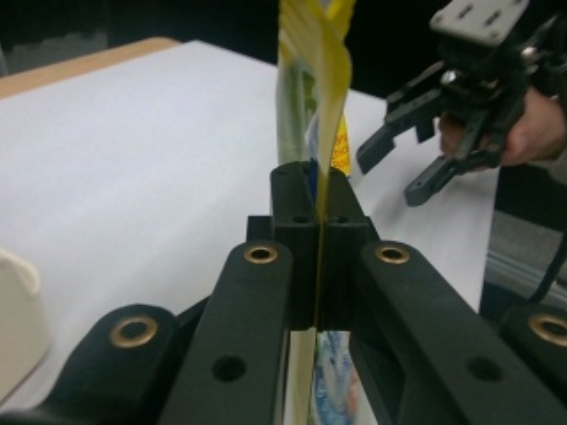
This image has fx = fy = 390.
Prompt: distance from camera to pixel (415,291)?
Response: Somewhere near 0.066 meters.

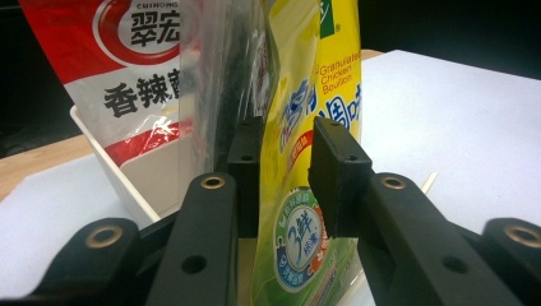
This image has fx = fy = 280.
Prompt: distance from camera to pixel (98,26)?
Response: Somewhere near 0.199 meters.

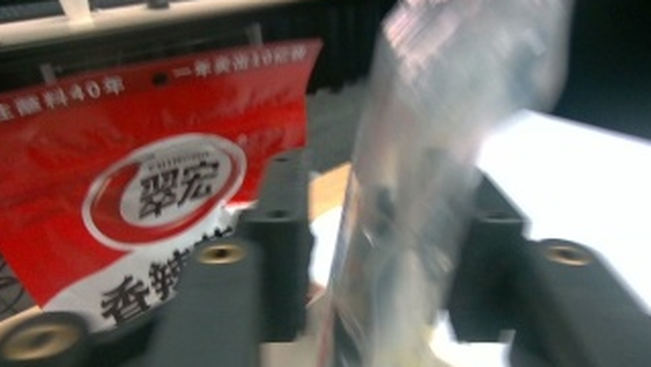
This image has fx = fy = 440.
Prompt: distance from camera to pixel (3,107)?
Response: Somewhere near 0.158 meters.

